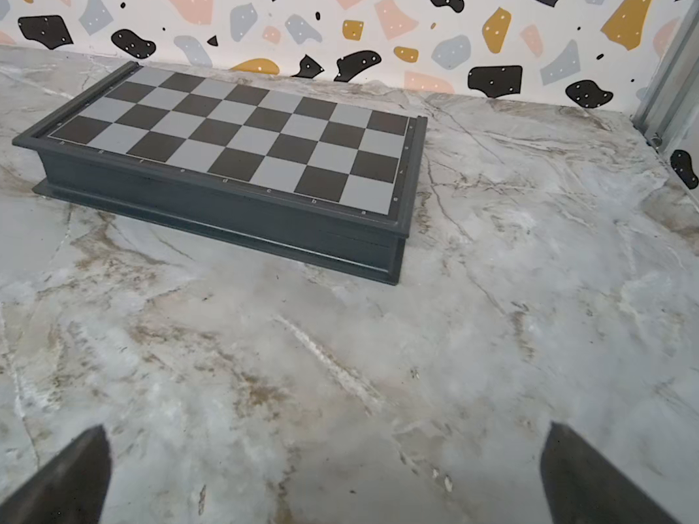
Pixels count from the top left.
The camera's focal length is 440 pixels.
Relative to the jaws, the side-to-side position of the chessboard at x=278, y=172 is 27 mm left.
To be level with the black-and-grey checkered board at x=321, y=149, the gripper must still advance 209 mm.
The chessboard has a depth from the camera of 268 mm.
